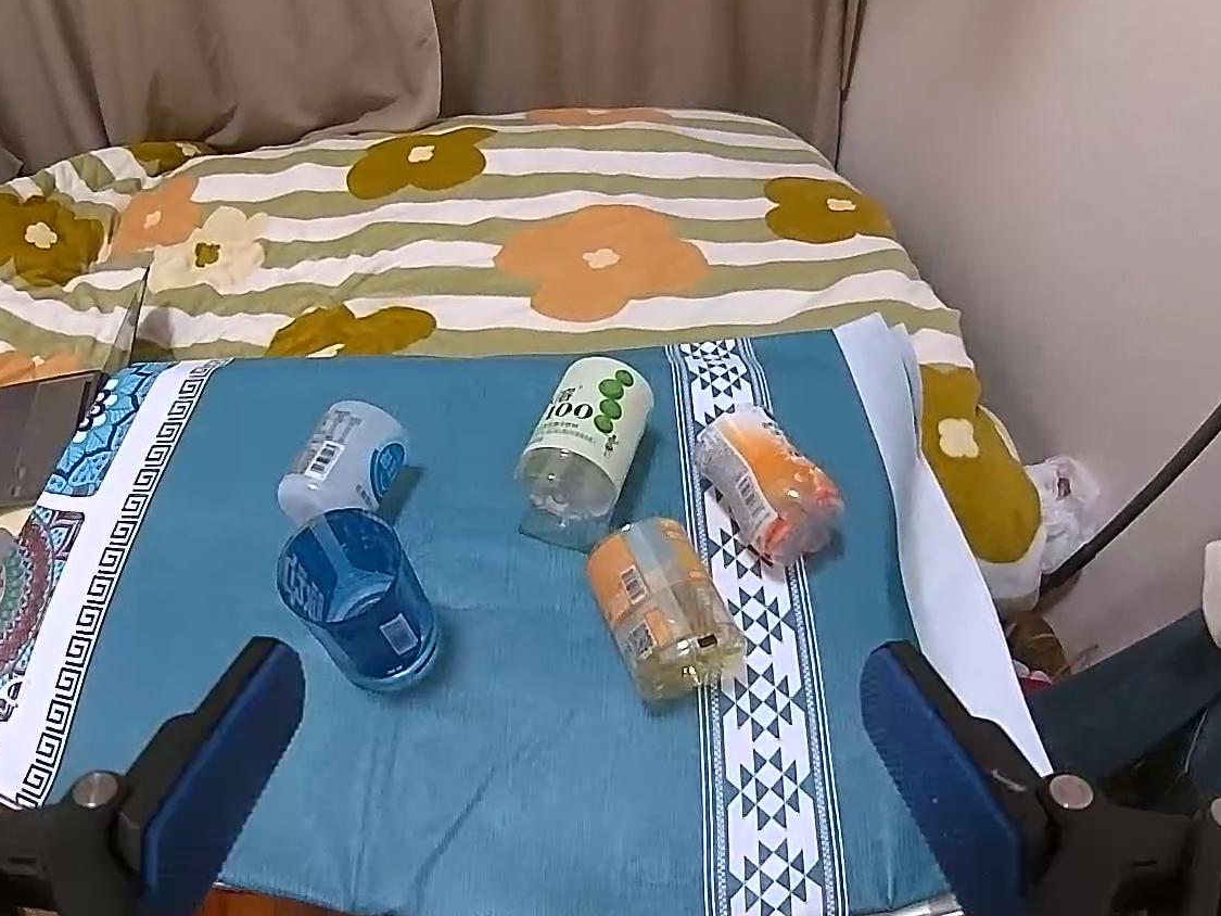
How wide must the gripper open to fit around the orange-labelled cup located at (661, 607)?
About 56 mm.

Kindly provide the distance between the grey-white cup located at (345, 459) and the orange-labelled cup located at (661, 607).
About 203 mm.

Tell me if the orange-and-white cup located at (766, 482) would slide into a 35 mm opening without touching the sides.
No.

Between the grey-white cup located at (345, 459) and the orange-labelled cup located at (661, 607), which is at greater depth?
The grey-white cup.

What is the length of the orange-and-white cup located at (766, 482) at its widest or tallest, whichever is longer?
About 99 mm.

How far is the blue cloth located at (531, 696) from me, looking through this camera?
About 343 mm.

